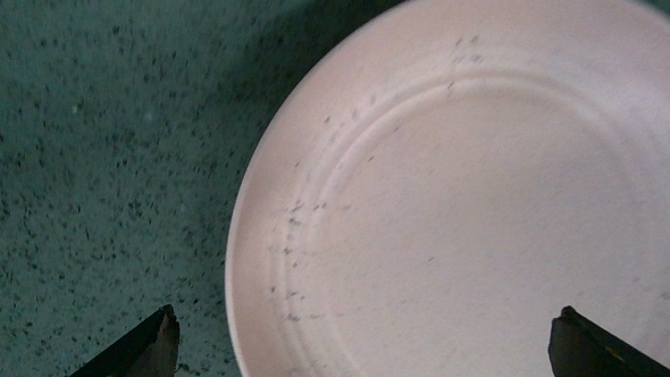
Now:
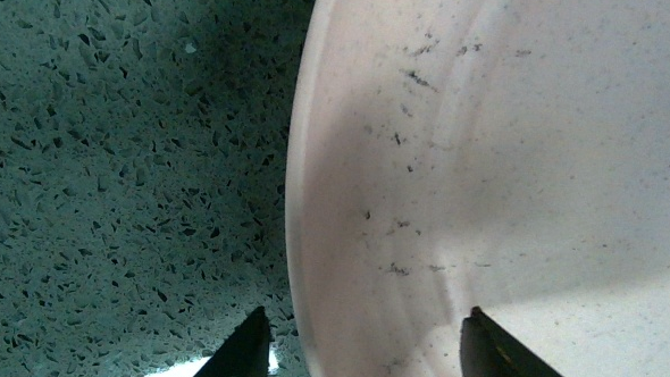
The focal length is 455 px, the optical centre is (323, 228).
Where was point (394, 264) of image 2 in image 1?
[290, 314]
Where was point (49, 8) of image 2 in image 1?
[113, 193]
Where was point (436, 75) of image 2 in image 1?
[304, 219]
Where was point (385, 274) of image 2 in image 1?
[285, 320]
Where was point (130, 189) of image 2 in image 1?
[149, 279]
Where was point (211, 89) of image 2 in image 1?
[192, 228]
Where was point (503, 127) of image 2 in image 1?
[342, 242]
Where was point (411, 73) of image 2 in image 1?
[290, 219]
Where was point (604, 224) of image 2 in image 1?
[402, 289]
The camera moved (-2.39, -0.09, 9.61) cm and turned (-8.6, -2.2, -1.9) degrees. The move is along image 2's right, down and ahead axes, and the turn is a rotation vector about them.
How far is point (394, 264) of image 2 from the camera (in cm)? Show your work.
Same point in image 1: (290, 314)
Lens distortion: small
Corrected for the turn = (290, 314) rotated by (8.6, 2.2, 1.9) degrees = (306, 244)
Shift in x = 306 - 394 = -88 px
Pixels from centre = 306 - 323 = -17 px
Depth = (focal length · move right - pixels from centre · move ahead) / shift = (455 · (-2.39) - (-17) · 9.61) / (-88) = (-1087.45 - (-163.37)) / (-88) = -924.08 / (-88) = 10.5 cm
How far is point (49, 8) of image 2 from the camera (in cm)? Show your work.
Same point in image 1: (113, 193)
Lens distortion: small
Corrected for the turn = (113, 193) rotated by (8.6, 2.2, 1.9) degrees = (132, 117)
Shift in y = 117 - 8 = 109 px
Pixels from centre = 117 - 228 = -111 px
Depth = (focal length · move down - pixels from centre · move ahead) / shift = (455 · (-0.09) - (-111) · 9.61) / 109 = (-40.95 - (-1066.71)) / 109 = 1025.76 / 109 = 9.4 cm
